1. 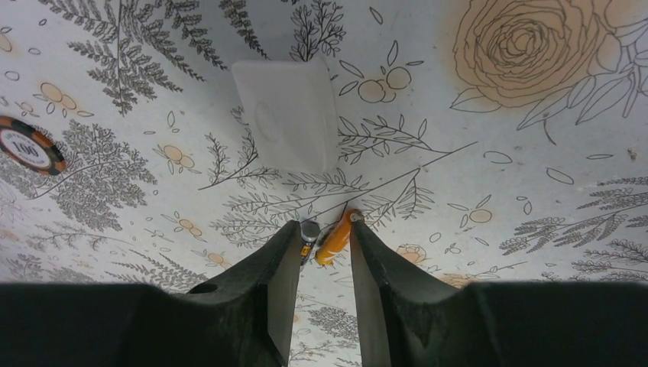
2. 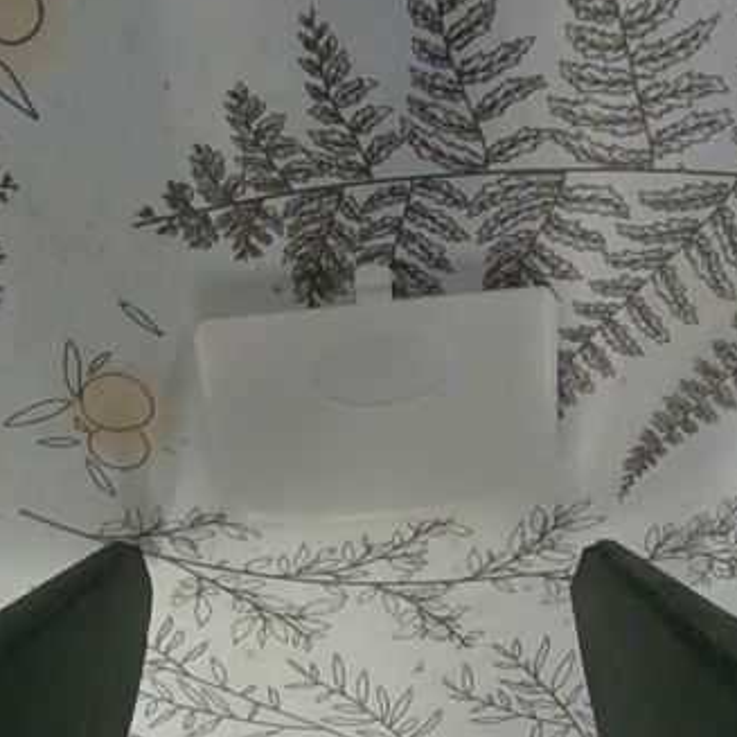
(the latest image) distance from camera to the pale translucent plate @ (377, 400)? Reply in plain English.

The camera sees the pale translucent plate @ (377, 400) at a depth of 13.8 centimetres.

